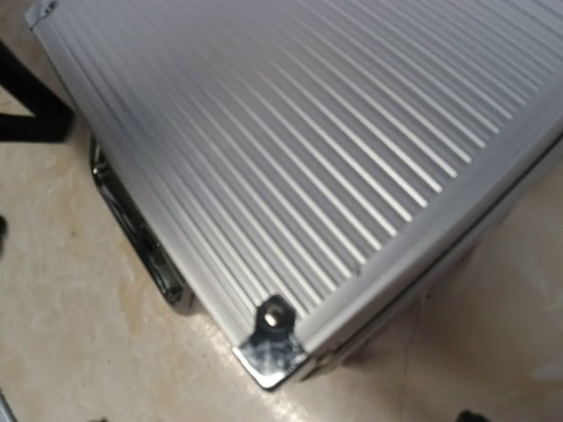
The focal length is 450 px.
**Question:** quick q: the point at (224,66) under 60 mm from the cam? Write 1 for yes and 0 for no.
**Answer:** 0

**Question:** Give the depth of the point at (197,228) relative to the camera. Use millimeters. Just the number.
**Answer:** 124

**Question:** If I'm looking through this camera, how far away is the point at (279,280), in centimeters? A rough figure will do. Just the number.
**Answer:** 11

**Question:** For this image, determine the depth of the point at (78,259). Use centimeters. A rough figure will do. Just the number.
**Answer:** 22

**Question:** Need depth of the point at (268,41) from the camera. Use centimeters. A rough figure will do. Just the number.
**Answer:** 13

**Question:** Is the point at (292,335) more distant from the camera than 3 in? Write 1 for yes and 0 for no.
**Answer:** 1

